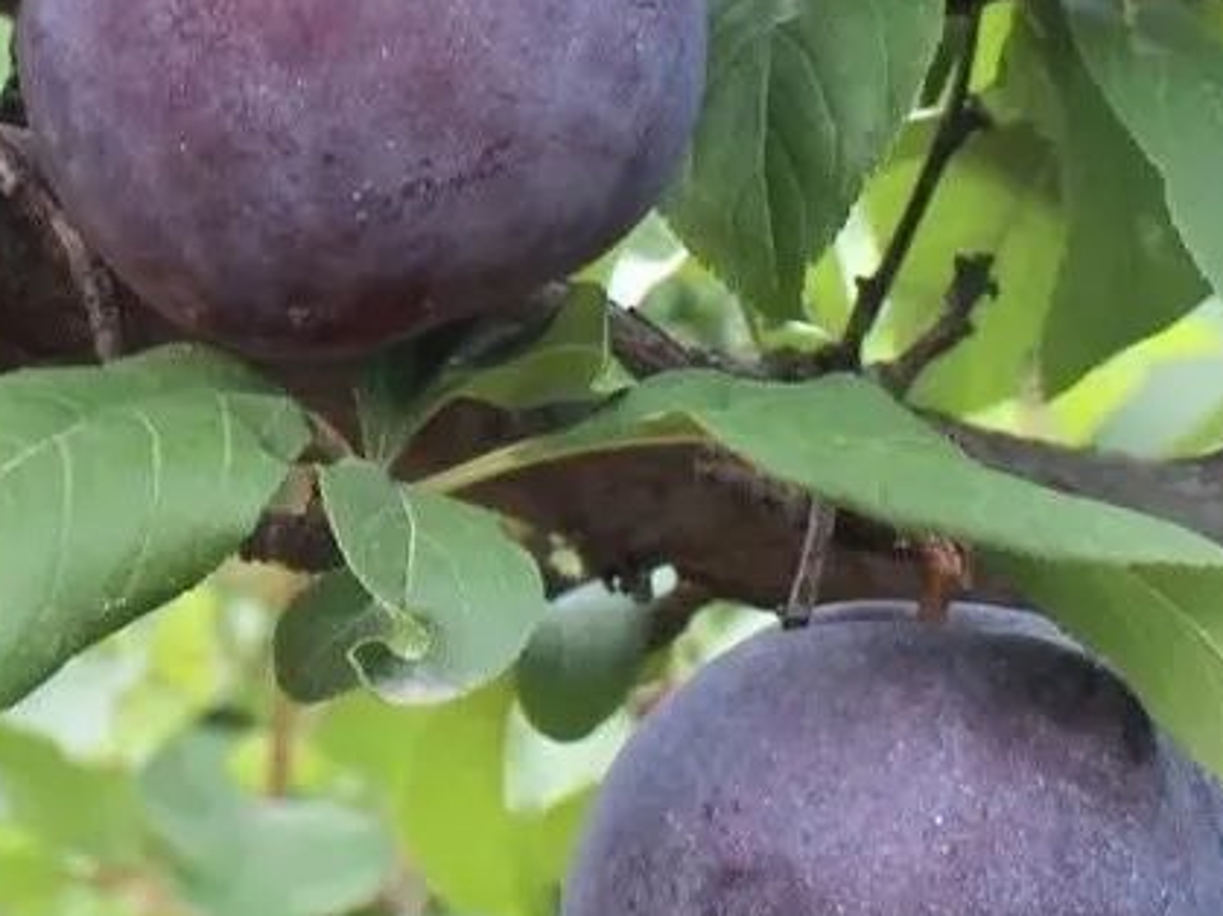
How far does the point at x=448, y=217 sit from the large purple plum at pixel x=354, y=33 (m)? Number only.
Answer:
0.019
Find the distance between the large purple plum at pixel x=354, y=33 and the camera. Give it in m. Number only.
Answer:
0.395
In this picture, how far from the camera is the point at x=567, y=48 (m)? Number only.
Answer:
0.399
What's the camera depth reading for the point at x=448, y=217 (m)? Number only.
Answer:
0.401
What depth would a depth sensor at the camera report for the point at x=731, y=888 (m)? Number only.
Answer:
0.441
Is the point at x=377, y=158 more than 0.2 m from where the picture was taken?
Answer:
yes
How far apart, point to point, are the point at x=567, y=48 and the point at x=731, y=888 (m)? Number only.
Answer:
0.091
